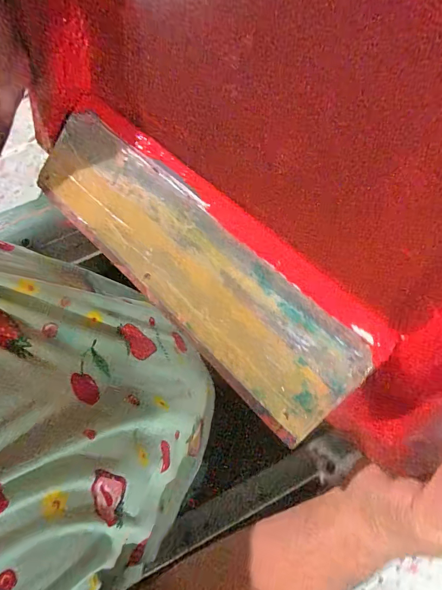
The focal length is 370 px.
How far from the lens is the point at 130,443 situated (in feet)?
0.992

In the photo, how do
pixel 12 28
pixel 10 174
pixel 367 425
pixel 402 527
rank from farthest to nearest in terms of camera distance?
pixel 10 174 > pixel 12 28 > pixel 367 425 > pixel 402 527

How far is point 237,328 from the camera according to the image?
1.030 feet

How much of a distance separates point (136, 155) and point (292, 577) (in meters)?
0.392

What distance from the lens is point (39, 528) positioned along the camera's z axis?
212 millimetres

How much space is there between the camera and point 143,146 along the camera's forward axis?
367 millimetres

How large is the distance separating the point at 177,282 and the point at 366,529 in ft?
0.796

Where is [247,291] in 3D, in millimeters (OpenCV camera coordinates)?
(22, -3, 311)

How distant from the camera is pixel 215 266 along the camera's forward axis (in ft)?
1.062

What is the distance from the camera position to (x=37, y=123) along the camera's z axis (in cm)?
43.5

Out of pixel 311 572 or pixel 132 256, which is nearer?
pixel 311 572

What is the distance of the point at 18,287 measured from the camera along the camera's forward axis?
0.291m

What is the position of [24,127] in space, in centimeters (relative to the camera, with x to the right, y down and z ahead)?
(-41.3, -35.2, 78.6)

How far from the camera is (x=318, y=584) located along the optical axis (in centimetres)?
28.6

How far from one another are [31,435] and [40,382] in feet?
0.138

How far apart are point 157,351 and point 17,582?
24.4 centimetres

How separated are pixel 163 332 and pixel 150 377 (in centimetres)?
7.4

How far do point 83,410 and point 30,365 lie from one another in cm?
5.2

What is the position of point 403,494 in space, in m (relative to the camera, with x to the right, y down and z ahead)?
(0.127, 0.139, 0.260)

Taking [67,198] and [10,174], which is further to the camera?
[10,174]

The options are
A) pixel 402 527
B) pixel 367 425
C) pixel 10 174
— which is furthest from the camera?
pixel 10 174

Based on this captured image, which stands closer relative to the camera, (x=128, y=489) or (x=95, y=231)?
(x=128, y=489)

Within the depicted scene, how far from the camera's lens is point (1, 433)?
0.216m
